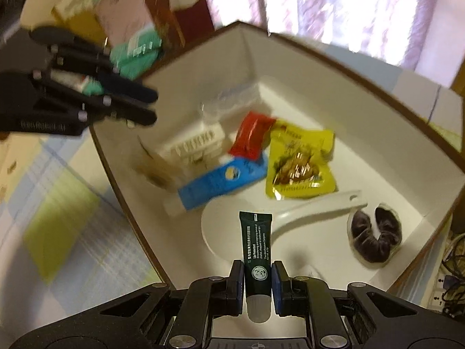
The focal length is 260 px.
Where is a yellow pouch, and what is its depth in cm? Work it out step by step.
Pixel: (299, 173)
Edges: (268, 160), (326, 160)
Size in the image = 326 - 268 = 58 px
Physical size ≈ 6.9 cm
Distance from the camera = focal length · physical size / size in the image = 260 · 6.9 / 58 = 30.9 cm
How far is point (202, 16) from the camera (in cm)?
32.6
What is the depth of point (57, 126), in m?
0.122
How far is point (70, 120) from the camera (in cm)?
12.6
